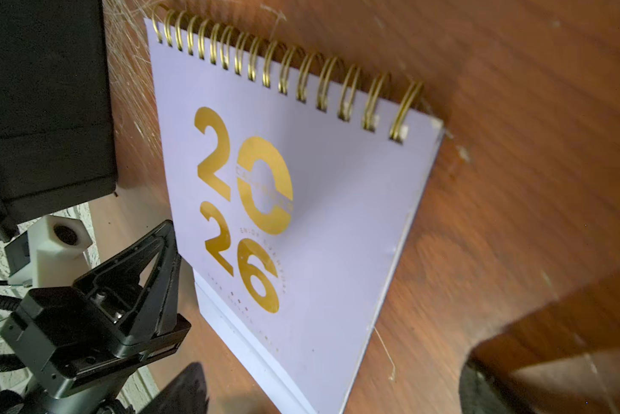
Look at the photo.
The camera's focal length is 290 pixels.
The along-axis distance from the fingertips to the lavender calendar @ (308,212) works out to 4 centimeters.
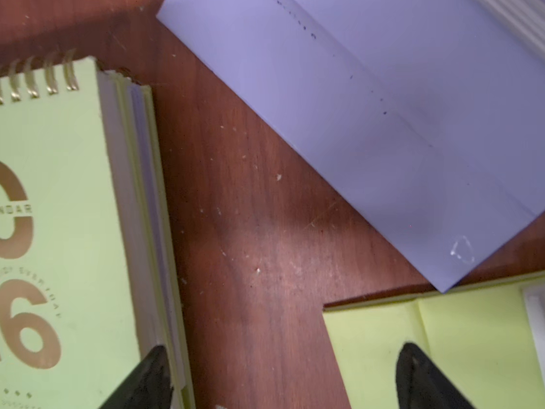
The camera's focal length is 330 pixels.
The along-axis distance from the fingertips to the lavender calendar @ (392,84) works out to 6 centimeters.
